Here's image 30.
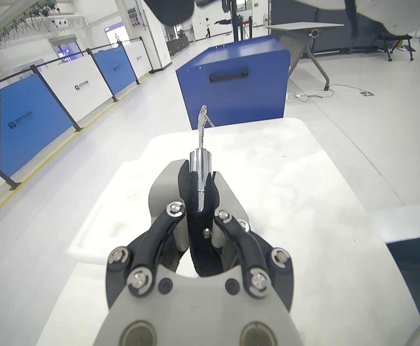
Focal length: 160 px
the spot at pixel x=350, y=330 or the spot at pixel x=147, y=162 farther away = spot at pixel x=147, y=162
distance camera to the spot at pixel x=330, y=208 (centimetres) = 29.9
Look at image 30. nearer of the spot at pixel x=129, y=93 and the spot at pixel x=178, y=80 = spot at pixel x=178, y=80
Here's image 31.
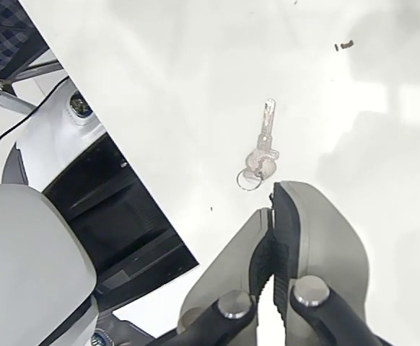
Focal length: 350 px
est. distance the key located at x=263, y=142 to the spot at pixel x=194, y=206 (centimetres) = 9.1
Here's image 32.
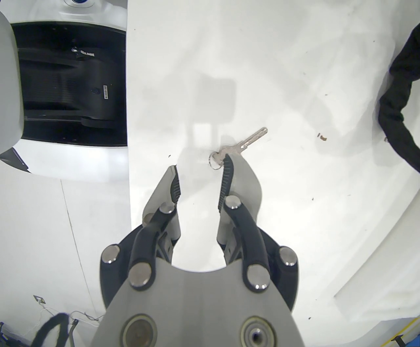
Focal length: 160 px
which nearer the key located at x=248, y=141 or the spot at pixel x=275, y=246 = spot at pixel x=275, y=246
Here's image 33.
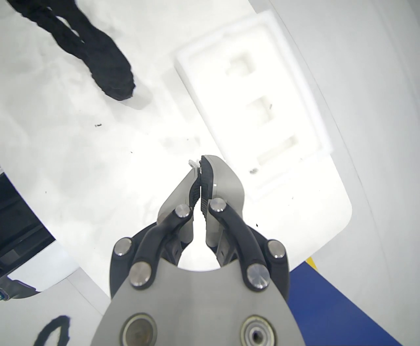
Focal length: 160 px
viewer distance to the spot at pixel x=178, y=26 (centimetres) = 29.0
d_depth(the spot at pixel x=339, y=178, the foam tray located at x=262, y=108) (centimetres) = 7.9
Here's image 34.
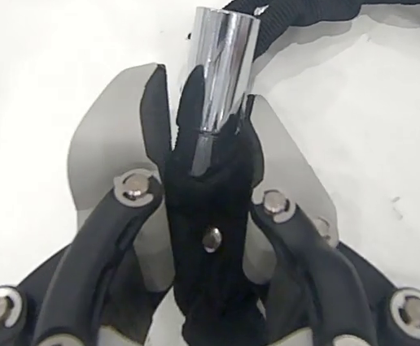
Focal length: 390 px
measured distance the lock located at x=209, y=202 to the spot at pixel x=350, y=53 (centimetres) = 7.3
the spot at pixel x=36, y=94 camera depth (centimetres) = 14.8
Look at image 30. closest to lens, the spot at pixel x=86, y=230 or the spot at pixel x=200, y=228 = spot at pixel x=200, y=228
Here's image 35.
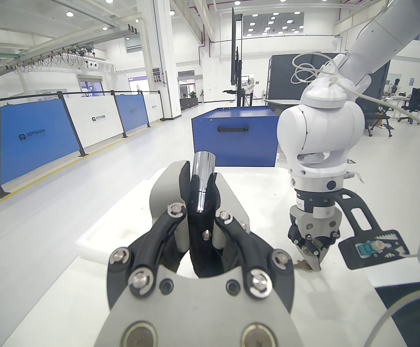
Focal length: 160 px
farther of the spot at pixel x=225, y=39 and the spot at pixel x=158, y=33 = spot at pixel x=225, y=39
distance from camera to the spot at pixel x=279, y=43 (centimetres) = 562.4
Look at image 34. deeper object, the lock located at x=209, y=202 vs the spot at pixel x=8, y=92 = spot at pixel x=8, y=92
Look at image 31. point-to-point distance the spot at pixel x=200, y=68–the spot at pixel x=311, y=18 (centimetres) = 9.2
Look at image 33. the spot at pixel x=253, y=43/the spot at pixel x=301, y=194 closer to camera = spot at pixel x=253, y=43
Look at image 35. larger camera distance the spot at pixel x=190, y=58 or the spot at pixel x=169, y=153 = spot at pixel x=190, y=58
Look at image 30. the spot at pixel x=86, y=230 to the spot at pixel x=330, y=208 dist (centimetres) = 51.7
